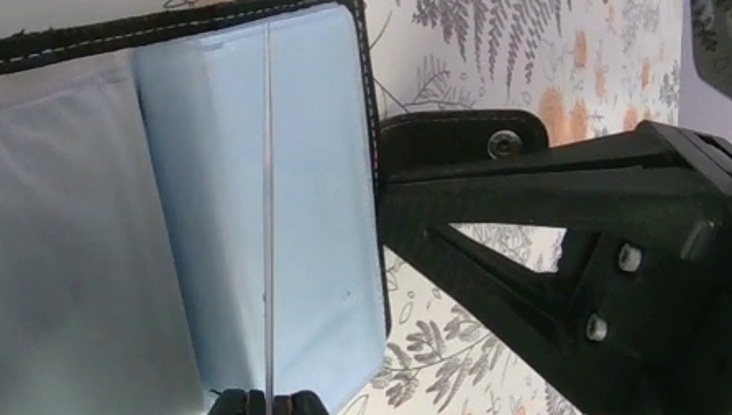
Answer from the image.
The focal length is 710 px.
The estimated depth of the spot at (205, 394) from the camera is 143 mm.
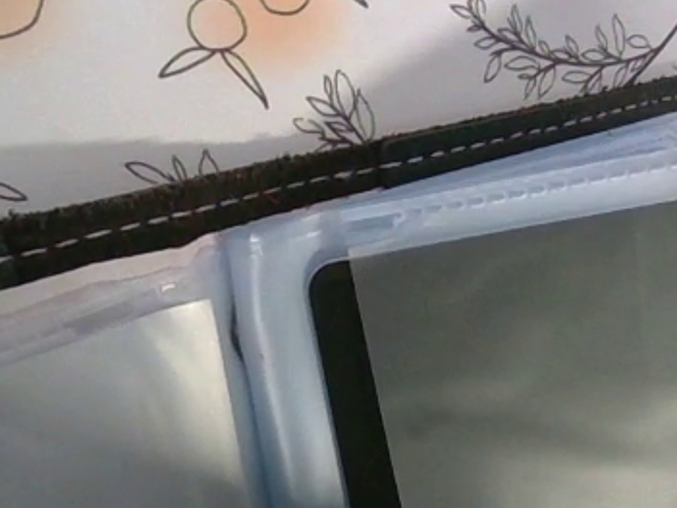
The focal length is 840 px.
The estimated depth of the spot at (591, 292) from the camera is 89 mm.
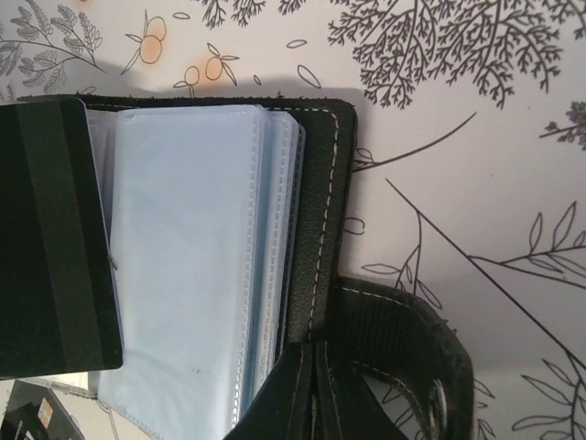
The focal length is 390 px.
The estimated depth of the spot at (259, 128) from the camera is 90 mm.
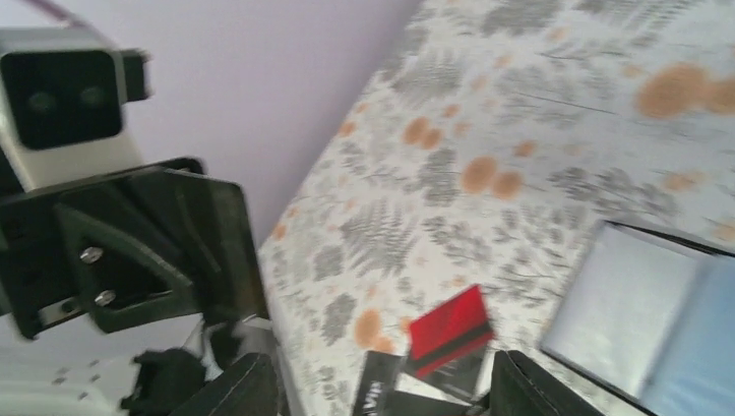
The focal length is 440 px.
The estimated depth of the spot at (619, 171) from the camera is 321 mm.
